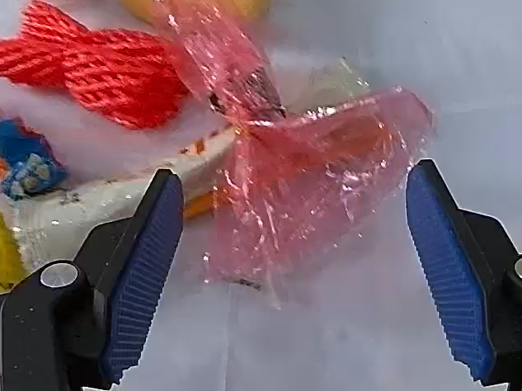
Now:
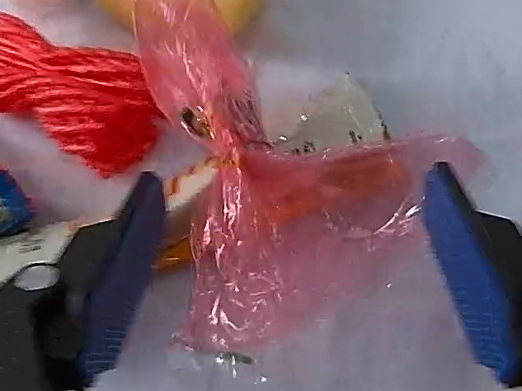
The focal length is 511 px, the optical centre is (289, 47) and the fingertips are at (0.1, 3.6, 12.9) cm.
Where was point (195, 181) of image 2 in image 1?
[218, 141]
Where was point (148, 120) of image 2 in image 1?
[174, 91]
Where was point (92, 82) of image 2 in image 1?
[123, 57]
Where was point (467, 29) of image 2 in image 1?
[442, 25]
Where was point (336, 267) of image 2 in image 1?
[339, 209]
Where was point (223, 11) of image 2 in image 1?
[239, 4]
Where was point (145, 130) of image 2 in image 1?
[170, 100]
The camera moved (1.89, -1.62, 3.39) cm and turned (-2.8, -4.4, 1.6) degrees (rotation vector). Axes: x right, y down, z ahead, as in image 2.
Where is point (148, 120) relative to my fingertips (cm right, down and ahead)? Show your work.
Same point in image 1: (174, 91)
Lens distortion: small
Without the rotation = (174, 91) rotated by (2.8, 4.4, -1.6) degrees = (216, 68)
Disparity in x = 216 - 148 = 68 px
Pixels from centre = 216 - 289 = -73 px
Depth = (focal length · move right - pixels from centre · move ahead) / disparity = (511 · 1.89 - (-73) · 3.39) / 68 = (965.79 - (-247.47)) / 68 = 1213.26 / 68 = 17.8 cm
Right of the camera ≈ -5.1 cm
Down from the camera ≈ 2.6 cm
Offset = (right, down, depth) - fingertips = (-5.1, 2.6, 17.8) - (0.1, 3.6, 12.9) = (-5.2, -1.0, 4.9) cm
Between the fingers? no
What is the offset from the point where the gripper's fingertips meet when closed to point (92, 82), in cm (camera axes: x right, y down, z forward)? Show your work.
Same point in image 1: (123, 57)
Lens distortion: significant, but it mostly cancels in the depth
Without the rotation = (123, 57) rotated by (2.8, 4.4, -1.6) degrees = (165, 36)
Disparity in x = 165 - 92 = 73 px
Pixels from centre = 165 - 289 = -124 px
Depth = (focal length · move right - pixels from centre · move ahead) / disparity = (511 · 1.89 - (-124) · 3.39) / 73 = (965.79 - (-420.36)) / 73 = 1386.15 / 73 = 19.0 cm
Right of the camera ≈ -7.7 cm
Down from the camera ≈ 1.4 cm
Offset = (right, down, depth) - fingertips = (-7.7, 1.4, 19.0) - (0.1, 3.6, 12.9) = (-7.8, -2.2, 6.1) cm
Between the fingers? no
